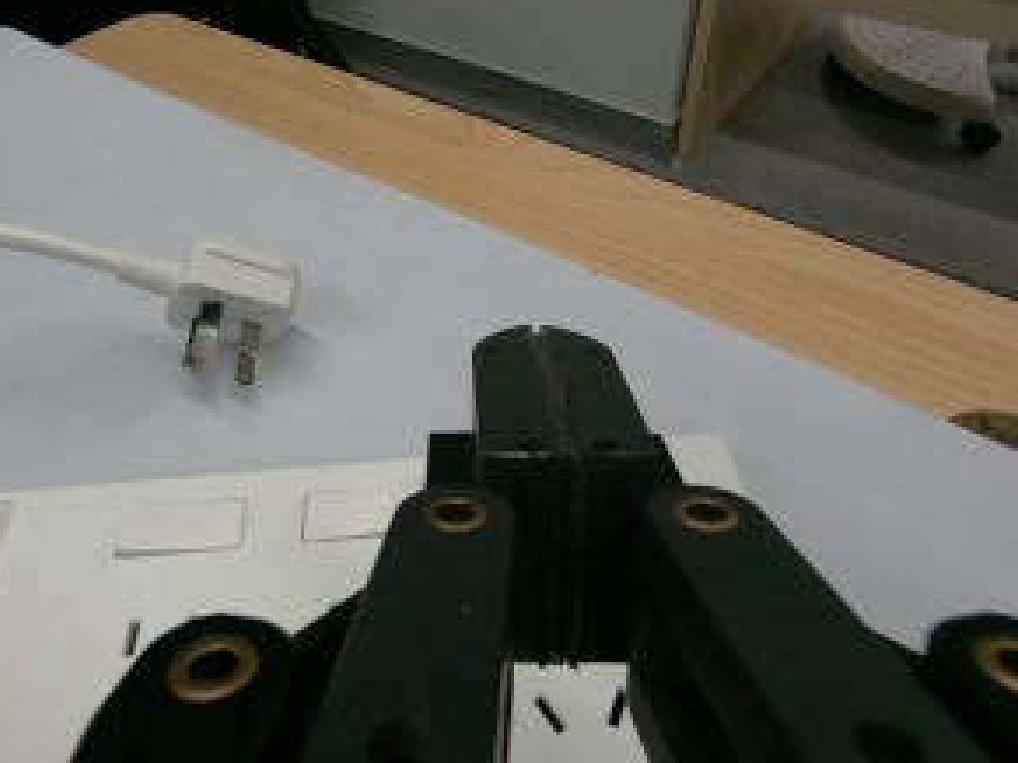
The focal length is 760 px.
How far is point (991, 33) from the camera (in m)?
1.078
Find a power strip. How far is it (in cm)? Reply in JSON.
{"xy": [22, 586], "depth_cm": 17.3}
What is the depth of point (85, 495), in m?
0.190
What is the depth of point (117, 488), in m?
0.190
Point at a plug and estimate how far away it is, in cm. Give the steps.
Pixel: (232, 299)
Edge pixels: (174, 296), (285, 328)
Size in pixels = √((285 − 174)² + (328 − 296)²) = 116 px
Physical size ≈ 3.4 cm
Distance from the camera = focal length × physical size / size in pixels = 760 × 3.4 / 116 = 22.3 cm
